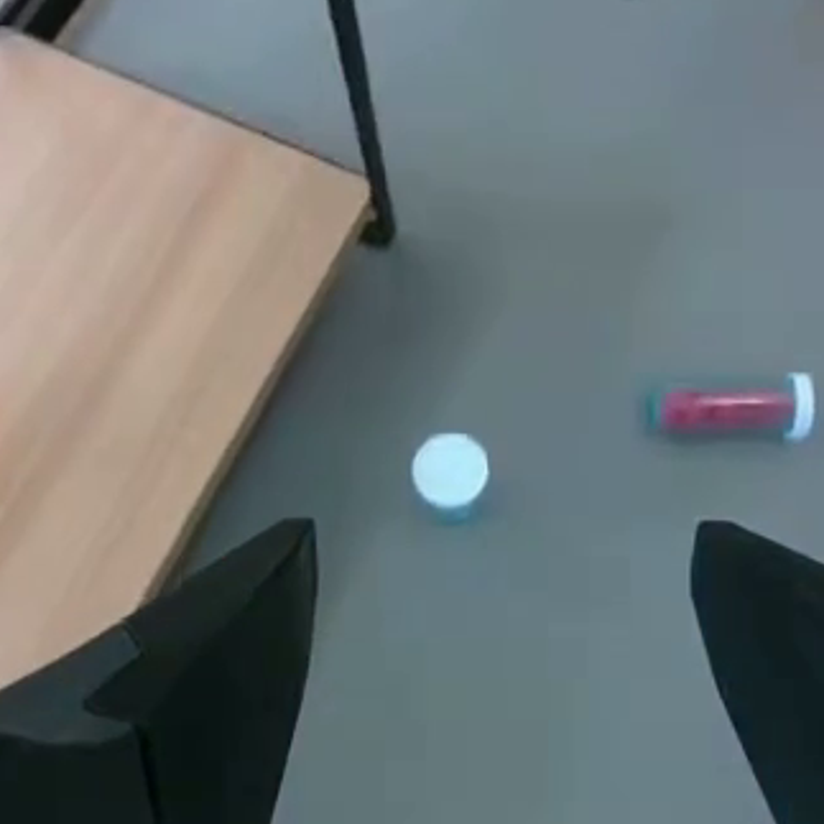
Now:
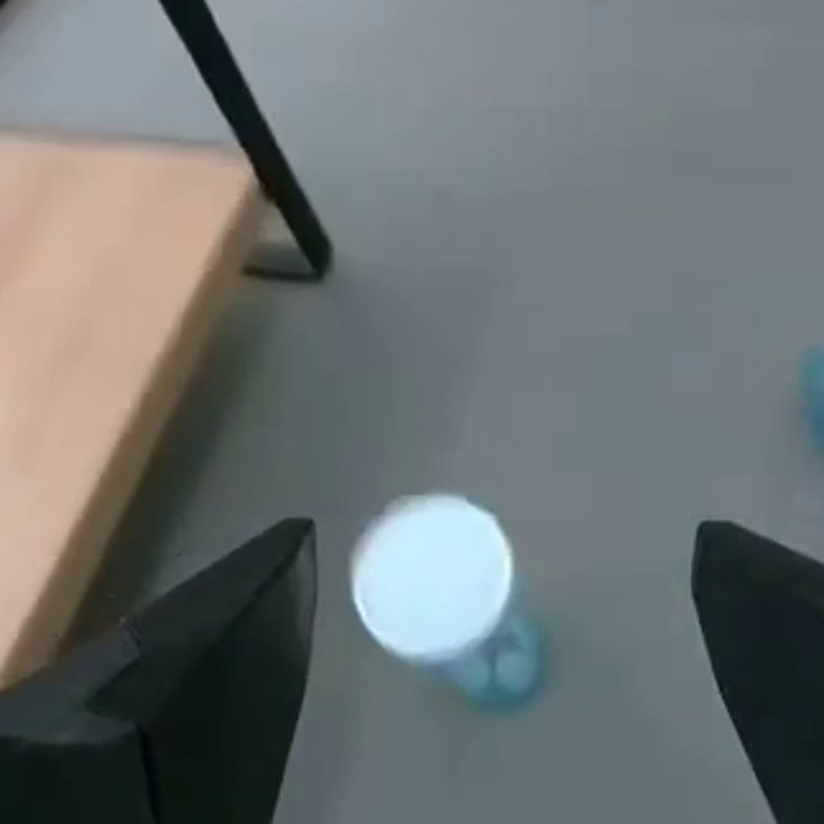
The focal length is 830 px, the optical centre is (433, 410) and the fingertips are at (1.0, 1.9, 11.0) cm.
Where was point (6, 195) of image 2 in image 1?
[200, 164]
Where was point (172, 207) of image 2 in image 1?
[313, 210]
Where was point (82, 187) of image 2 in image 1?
[254, 174]
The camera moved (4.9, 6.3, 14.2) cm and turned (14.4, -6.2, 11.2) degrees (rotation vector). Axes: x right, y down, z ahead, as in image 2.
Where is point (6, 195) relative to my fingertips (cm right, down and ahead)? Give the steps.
In image 1: (200, 164)
Lens distortion: small
Corrected for the turn = (200, 164) rotated by (-14.4, 6.2, -11.2) degrees = (280, 420)
Shift in x = 280 - 6 = 274 px
Pixels from centre = 280 - 433 = -153 px
Depth = (focal length * move right - pixels from centre * move ahead) / shift = (830 * 4.9 - (-153) * 14.2) / 274 = (4067 - (-2172.6)) / 274 = 6239.6 / 274 = 22.8 cm
Right of the camera: about -11.9 cm
Down from the camera: about -6.0 cm
Offset = (right, down, depth) - fingertips = (-11.9, -6.0, 22.8) - (1.0, 1.9, 11.0) = (-12.9, -7.9, 11.8) cm
Between the fingers? no
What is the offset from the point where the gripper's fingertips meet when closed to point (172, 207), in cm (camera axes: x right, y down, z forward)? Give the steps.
In image 1: (313, 210)
Lens distortion: small
Corrected for the turn = (313, 210) rotated by (-14.4, 6.2, -11.2) degrees = (390, 440)
Shift in y = 440 - 207 = 233 px
Pixels from centre = 440 - 410 = 30 px
Depth = (focal length * move down - pixels from centre * move ahead) / shift = (830 * 6.3 - 30 * 14.2) / 233 = (5229 - 426) / 233 = 4803 / 233 = 20.6 cm
Right of the camera = (x - centre x) * depth / focal length = (172 - 433) * 20.6 / 830 = -6.5 cm
Down from the camera = (y - centre y) * depth / focal length = (207 - 410) * 20.6 / 830 = -5.0 cm
Offset = (right, down, depth) - fingertips = (-6.5, -5.0, 20.6) - (1.0, 1.9, 11.0) = (-7.5, -6.9, 9.6) cm
Between the fingers? no
